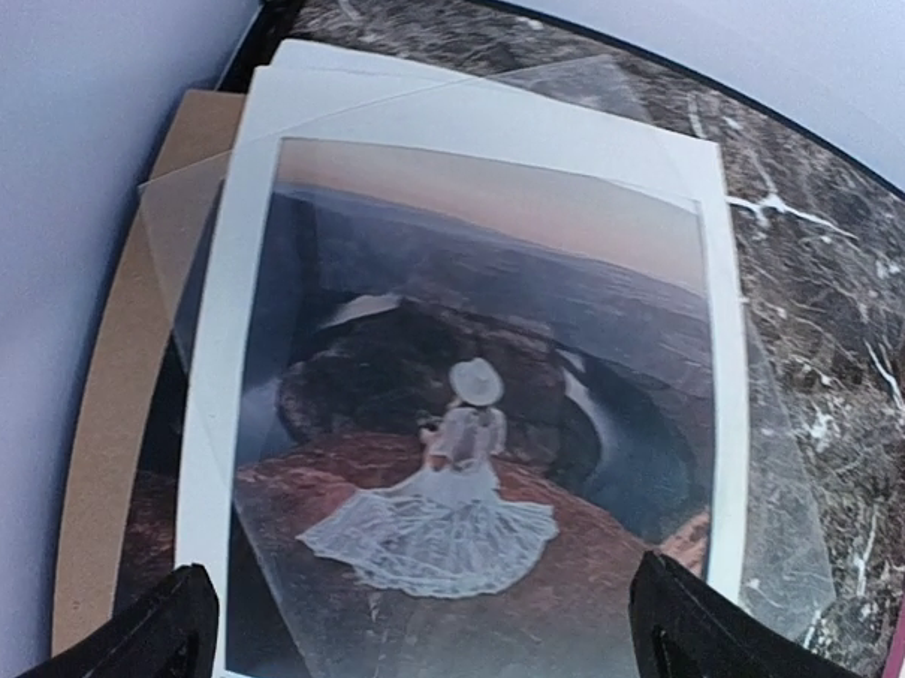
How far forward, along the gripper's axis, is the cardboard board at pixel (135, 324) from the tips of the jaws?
148 millimeters

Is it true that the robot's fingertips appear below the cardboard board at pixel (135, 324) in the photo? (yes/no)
yes

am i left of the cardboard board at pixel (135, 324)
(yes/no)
no

